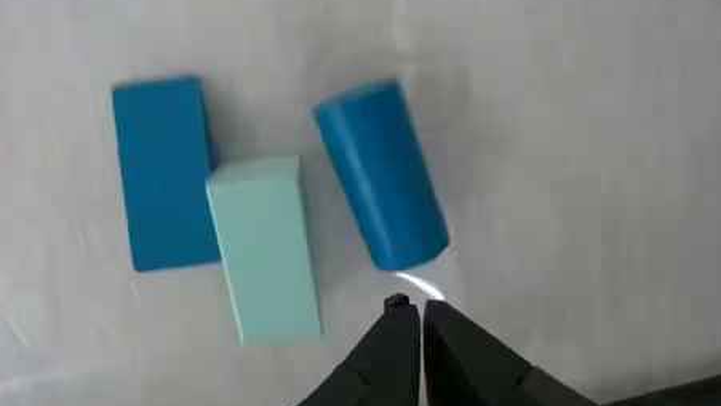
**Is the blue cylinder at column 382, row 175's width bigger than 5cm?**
no

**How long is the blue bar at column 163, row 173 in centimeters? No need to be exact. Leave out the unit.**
6

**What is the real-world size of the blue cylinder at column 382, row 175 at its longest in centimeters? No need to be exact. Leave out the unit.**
6

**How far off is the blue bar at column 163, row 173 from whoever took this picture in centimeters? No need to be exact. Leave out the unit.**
17

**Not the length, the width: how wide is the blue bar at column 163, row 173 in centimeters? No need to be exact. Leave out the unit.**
3

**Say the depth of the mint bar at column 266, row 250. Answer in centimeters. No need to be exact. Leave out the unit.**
17

